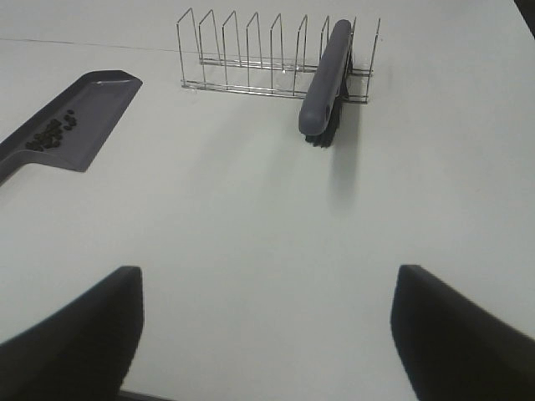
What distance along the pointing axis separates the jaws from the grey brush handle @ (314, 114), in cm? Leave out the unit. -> 29.2
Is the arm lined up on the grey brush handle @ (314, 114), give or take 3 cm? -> no
